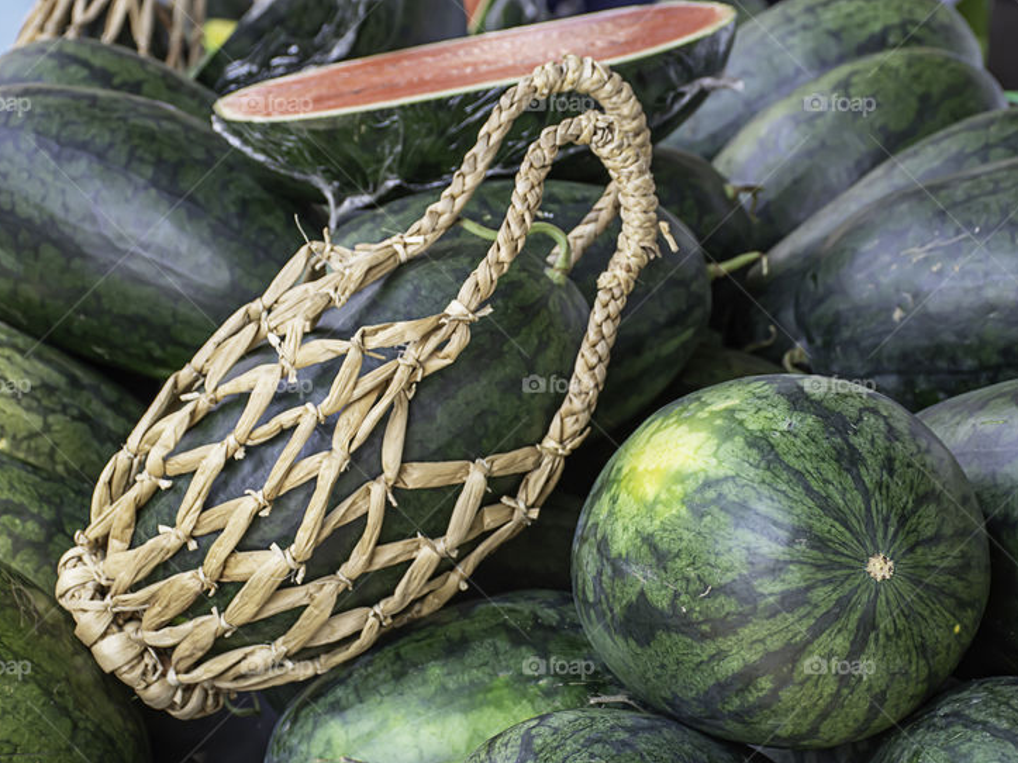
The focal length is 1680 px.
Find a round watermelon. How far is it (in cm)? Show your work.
Location: (782, 560)
Endpoints: (573, 558), (987, 563)
Span in pixels = sqrt((987 - 573)^2 + (563 - 558)^2) = 414 px
Actual span ≈ 20.4 cm
Depth = focal length * actual span / span in pixels = 1680 * 20.4 / 414 = 82.8 cm
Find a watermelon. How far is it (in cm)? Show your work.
Location: (466, 79)
Endpoints: (238, 147), (728, 37)
Span in pixels = sqrt((728 - 238)^2 + (147 - 37)^2) = 502 px
Actual span ≈ 34.6 cm
Depth = focal length * actual span / span in pixels = 1680 * 34.6 / 502 = 115.8 cm
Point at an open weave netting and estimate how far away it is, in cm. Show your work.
Location: (355, 411)
Endpoints: (118, 676), (642, 113)
Span in pixels = sqrt((642 - 118)^2 + (676 - 113)^2) = 769 px
Actual span ≈ 42.7 cm
Depth = focal length * actual span / span in pixels = 1680 * 42.7 / 769 = 93.3 cm
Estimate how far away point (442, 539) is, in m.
0.933
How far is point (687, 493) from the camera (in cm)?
83.6
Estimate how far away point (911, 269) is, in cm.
107.2
